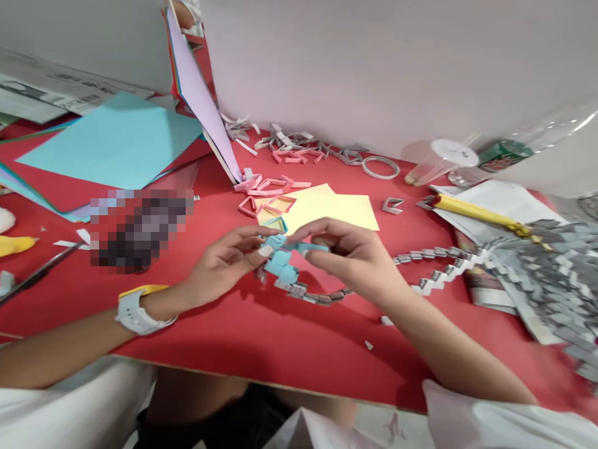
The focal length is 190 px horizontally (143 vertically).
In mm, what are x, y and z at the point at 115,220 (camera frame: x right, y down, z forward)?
(-254, -7, 243)

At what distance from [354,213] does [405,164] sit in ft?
0.91

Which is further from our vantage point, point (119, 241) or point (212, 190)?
point (212, 190)

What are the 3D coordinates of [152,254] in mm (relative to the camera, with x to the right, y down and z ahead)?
(-219, 59, 268)

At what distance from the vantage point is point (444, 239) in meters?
0.41

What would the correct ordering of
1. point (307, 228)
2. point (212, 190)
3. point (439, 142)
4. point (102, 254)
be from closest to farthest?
point (307, 228), point (102, 254), point (212, 190), point (439, 142)

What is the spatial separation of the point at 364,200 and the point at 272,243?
0.29 metres

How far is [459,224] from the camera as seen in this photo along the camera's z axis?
1.371ft

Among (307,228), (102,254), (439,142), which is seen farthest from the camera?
(439,142)

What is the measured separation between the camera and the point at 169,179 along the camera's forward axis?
1.118ft

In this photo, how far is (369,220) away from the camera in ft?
1.30

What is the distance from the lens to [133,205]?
0.26 m

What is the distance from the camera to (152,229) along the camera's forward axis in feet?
0.89

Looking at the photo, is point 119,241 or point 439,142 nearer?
point 119,241

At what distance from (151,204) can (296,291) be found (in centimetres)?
26.8

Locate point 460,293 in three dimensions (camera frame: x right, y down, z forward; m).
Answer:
(0.266, 0.154, 0.357)

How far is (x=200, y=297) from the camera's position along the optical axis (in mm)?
181

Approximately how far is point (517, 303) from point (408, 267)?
18.0 cm

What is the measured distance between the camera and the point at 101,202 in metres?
0.23

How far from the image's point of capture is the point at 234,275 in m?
0.18

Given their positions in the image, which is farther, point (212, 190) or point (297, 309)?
point (212, 190)

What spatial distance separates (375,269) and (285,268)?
8.1 cm

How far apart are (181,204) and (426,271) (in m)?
0.44
